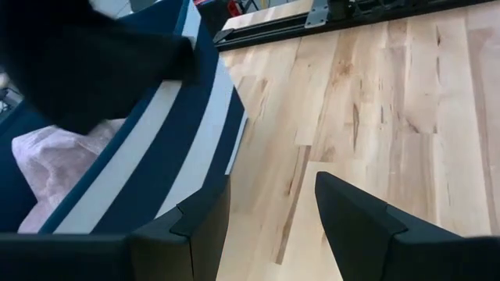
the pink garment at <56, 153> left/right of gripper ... left
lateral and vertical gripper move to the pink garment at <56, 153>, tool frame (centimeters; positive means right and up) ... (-23, -5)
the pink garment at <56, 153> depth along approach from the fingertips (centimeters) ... 16
